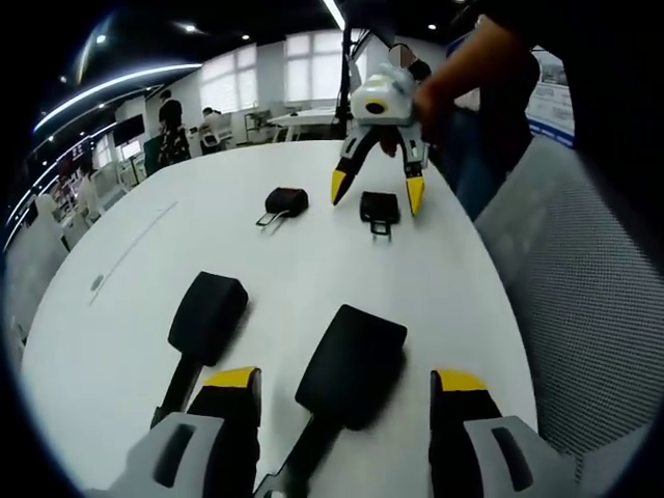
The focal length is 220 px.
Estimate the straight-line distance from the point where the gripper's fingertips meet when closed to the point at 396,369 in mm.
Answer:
45

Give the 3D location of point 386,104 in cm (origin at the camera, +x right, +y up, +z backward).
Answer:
(5.0, 19.4, -20.5)

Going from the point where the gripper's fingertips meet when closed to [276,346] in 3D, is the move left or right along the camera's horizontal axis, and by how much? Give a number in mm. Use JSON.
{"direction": "left", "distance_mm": 55}

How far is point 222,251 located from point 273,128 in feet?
13.652

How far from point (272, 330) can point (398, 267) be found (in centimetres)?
13.3

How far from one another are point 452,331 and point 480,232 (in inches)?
7.67

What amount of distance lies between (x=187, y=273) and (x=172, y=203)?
0.289m

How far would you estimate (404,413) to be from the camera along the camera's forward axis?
0.386ft

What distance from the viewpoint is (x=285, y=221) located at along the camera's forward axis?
10.96 inches

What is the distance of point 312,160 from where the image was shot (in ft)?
1.568

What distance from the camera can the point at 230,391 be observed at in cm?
7.7

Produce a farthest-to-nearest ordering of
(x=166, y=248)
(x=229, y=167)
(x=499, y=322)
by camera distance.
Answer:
(x=229, y=167) → (x=166, y=248) → (x=499, y=322)

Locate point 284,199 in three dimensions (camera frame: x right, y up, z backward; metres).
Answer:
(-0.078, 0.090, -0.274)

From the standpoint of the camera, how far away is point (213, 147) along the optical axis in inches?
110.51

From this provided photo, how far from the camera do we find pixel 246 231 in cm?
26.4

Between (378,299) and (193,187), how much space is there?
1.682 feet

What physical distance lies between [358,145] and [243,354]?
28.0 centimetres

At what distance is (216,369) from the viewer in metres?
0.136

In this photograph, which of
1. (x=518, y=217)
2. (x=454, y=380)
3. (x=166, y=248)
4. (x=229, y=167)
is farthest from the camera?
(x=229, y=167)

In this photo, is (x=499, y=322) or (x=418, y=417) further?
(x=499, y=322)

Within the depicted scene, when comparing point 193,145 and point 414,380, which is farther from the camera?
point 193,145

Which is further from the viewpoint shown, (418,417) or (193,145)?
(193,145)

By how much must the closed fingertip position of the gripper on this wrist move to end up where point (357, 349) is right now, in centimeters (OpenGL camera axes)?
(0.4, 1.0, -0.9)

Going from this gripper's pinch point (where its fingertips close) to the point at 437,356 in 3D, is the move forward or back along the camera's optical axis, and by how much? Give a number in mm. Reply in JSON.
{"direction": "forward", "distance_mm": 31}

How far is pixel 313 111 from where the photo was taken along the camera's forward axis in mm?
1938

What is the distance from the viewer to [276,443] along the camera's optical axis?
10.2 cm

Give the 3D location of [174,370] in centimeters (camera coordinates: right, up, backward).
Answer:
(-14.2, -8.7, -12.8)
